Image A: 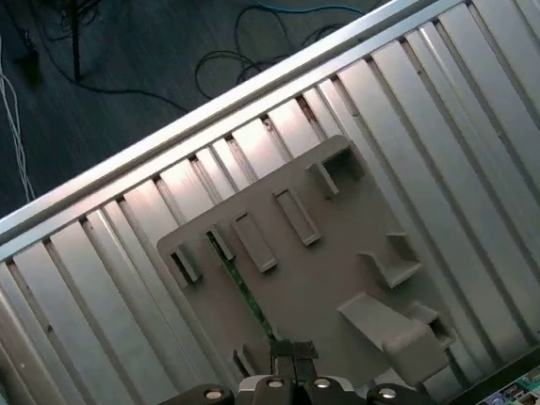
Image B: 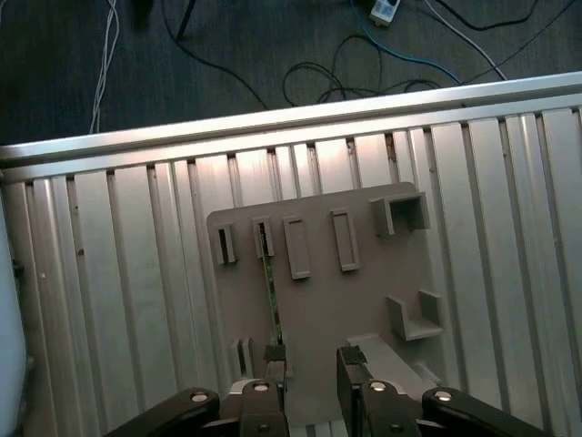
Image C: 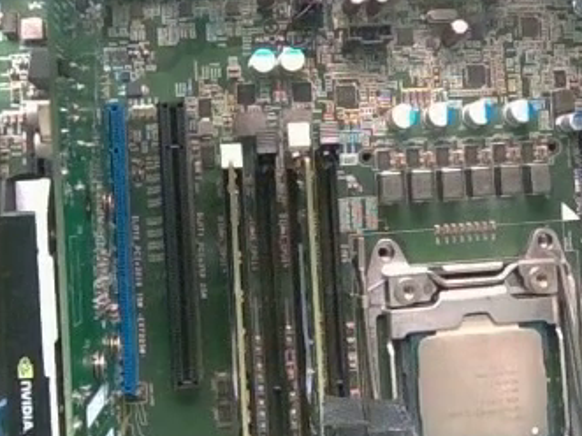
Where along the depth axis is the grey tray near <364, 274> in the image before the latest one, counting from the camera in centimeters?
35.1 cm
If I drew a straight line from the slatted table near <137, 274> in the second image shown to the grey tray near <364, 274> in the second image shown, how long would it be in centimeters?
22.0 cm
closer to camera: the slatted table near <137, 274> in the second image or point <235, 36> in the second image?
the slatted table near <137, 274> in the second image
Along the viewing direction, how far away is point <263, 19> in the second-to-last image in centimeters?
121.3 cm
